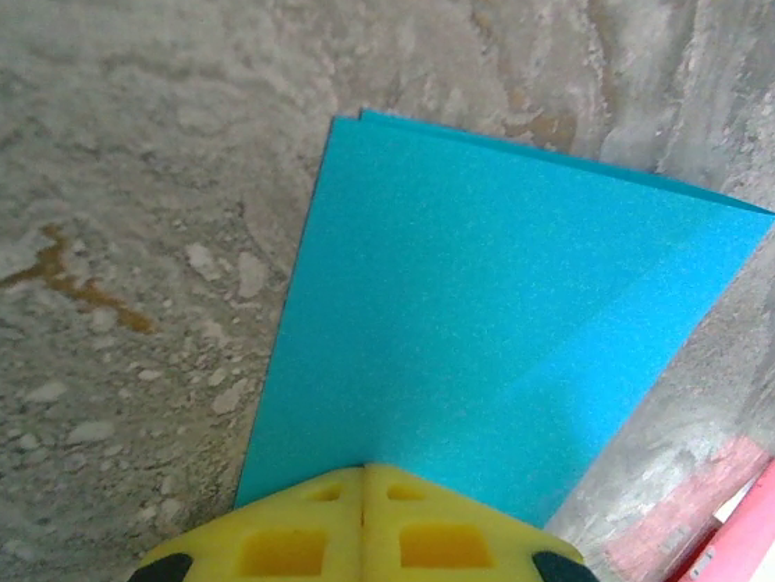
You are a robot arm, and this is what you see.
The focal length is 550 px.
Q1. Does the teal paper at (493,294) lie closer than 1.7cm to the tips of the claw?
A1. no

